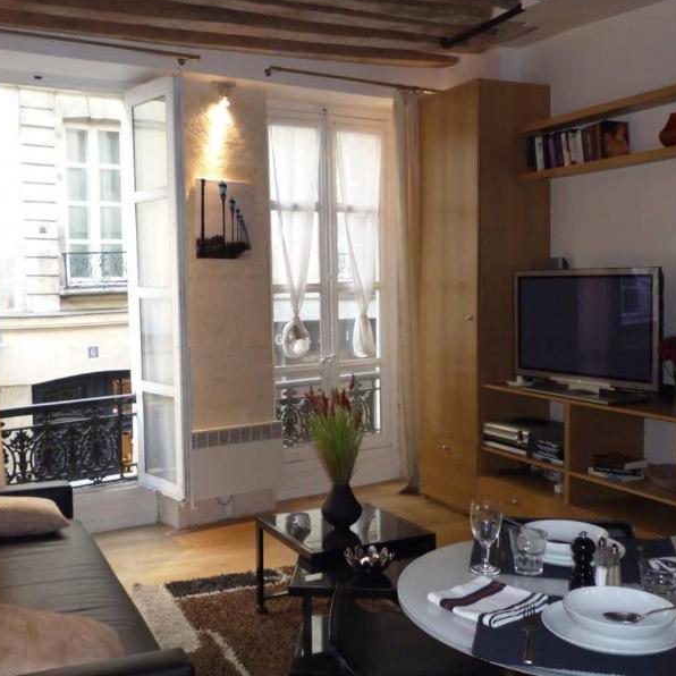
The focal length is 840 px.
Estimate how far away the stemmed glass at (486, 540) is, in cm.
197.7
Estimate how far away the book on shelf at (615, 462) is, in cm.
414.5
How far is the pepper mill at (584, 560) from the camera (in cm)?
183.2
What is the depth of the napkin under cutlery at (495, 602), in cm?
174.1
